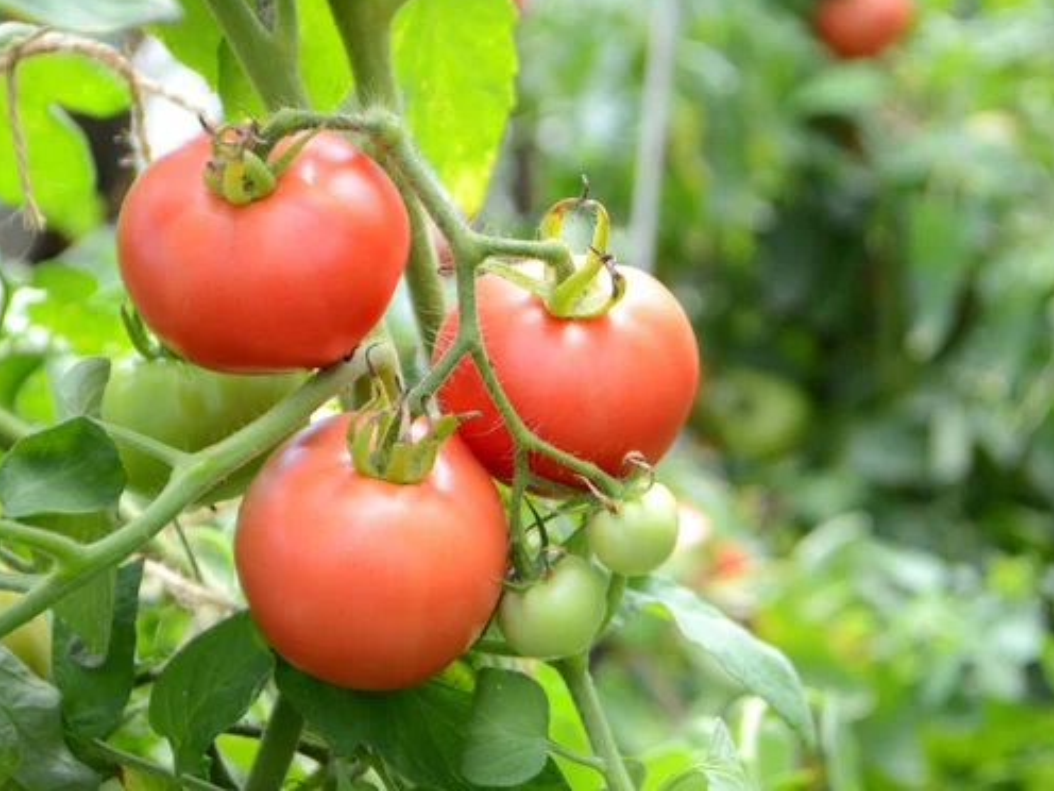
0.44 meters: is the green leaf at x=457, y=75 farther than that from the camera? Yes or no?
yes
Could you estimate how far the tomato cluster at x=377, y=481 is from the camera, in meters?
From the lens, the tomato cluster at x=377, y=481 is about 0.548 meters away.
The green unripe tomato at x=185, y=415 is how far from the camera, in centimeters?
Seen from the camera, the green unripe tomato at x=185, y=415 lies at a depth of 61.5 centimeters.
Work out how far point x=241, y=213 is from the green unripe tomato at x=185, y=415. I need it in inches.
The vector from point x=241, y=213 to the green unripe tomato at x=185, y=415 has a length of 3.6 inches.
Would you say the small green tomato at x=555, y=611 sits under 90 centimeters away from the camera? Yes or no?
yes
